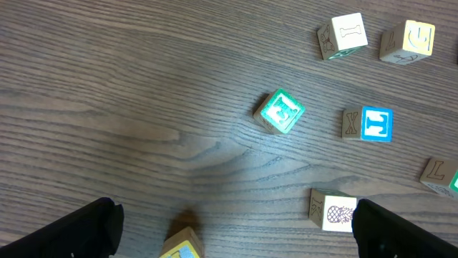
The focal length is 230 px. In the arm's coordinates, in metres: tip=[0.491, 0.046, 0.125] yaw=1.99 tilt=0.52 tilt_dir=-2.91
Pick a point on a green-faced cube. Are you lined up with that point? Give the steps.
Green-faced cube: at (277, 115)
Where the gripper would land: (214, 172)
Error right in the picture ≈ 0.052 m
Error up in the picture ≈ 0.053 m
Picture right, in the arm's axes = (cos(yaw), sin(yaw)) = (cos(1.99), sin(1.99)) = (-0.407, 0.913)
Picture up, in the arm's axes = (-sin(yaw), cos(yaw)) = (-0.913, -0.407)
Move = error right × picture right + error up × picture up = 0.052 × (-0.407, 0.913) + 0.053 × (-0.913, -0.407) = (-0.070, 0.026) m
Target = tip + move = (0.491, 0.046) + (-0.070, 0.026) = (0.421, 0.072) m
Length of the move = √((-0.070)² + 0.026²) = 0.075 m
Lined up (within 0.02 m)? 0.075 ≥ 0.02, so no
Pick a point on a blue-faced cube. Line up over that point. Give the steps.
Blue-faced cube: at (366, 120)
Where the gripper would land: (214, 172)
Error right in the picture ≈ 0.135 m
Error up in the picture ≈ 0.050 m
Picture right, in the arm's axes = (cos(yaw), sin(yaw)) = (cos(1.99), sin(1.99)) = (-0.407, 0.913)
Picture up, in the arm's axes = (-sin(yaw), cos(yaw)) = (-0.913, -0.407)
Move = error right × picture right + error up × picture up = 0.135 × (-0.407, 0.913) + 0.050 × (-0.913, -0.407) = (-0.101, 0.103) m
Target = tip + move = (0.491, 0.046) + (-0.101, 0.103) = (0.390, 0.149) m
Length of the move = √((-0.101)² + 0.103²) = 0.144 m
Lined up before moving (within 0.02 m)? 0.144 ≥ 0.02, so no
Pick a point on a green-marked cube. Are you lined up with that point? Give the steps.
Green-marked cube: at (439, 176)
Where the gripper would land: (214, 172)
Error right in the picture ≈ 0.222 m
Error up in the picture ≈ -0.001 m
Picture right, in the arm's axes = (cos(yaw), sin(yaw)) = (cos(1.99), sin(1.99)) = (-0.407, 0.913)
Picture up, in the arm's axes = (-sin(yaw), cos(yaw)) = (-0.913, -0.407)
Move = error right × picture right + error up × picture up = 0.222 × (-0.407, 0.913) + (-0.001) × (-0.913, -0.407) = (-0.089, 0.203) m
Target = tip + move = (0.491, 0.046) + (-0.089, 0.203) = (0.402, 0.249) m
Length of the move = √((-0.089)² + 0.203²) = 0.222 m
Lined up (within 0.02 m)? 0.222 ≥ 0.02, so no
